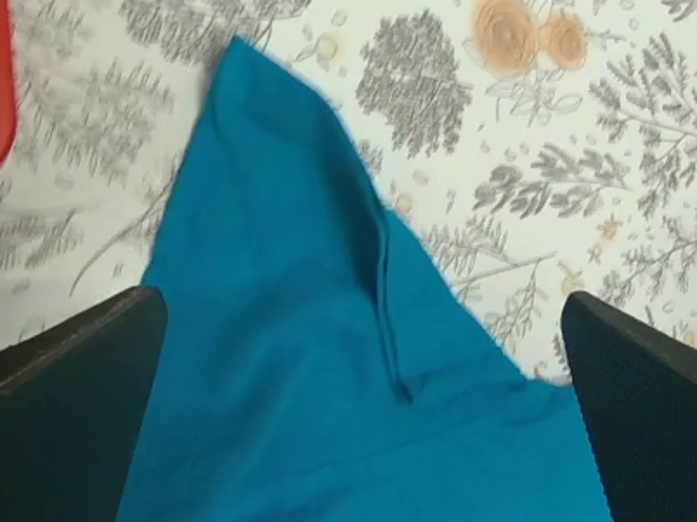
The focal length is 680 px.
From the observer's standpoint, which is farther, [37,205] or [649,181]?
[649,181]

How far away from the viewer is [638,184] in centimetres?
36.5

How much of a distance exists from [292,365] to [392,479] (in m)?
0.07

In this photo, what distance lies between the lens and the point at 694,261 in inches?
15.41

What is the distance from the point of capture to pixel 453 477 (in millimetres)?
302

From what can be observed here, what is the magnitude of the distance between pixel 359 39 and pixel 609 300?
191mm

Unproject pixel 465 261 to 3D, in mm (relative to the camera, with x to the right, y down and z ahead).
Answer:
(53, 0, 306)

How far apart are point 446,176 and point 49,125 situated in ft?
0.53

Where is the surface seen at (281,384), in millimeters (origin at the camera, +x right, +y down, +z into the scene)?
(-24, 45, 251)

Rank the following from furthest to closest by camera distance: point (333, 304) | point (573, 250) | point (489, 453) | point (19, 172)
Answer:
point (573, 250) > point (489, 453) > point (333, 304) > point (19, 172)

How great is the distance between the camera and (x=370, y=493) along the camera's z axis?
0.28 meters

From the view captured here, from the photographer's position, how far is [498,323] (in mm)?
317

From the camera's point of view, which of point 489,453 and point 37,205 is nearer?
point 37,205

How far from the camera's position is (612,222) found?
13.98 inches

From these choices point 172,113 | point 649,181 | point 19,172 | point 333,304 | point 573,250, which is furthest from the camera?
point 649,181

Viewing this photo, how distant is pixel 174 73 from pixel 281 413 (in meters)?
0.13

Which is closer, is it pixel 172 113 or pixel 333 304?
pixel 172 113

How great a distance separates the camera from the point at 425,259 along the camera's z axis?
28.5 cm

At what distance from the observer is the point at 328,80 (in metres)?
0.27

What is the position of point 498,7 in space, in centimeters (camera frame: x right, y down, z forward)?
(7.0, -11.9, 31.1)

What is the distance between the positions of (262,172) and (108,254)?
0.06m

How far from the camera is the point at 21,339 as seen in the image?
0.22m

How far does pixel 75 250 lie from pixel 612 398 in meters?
0.17
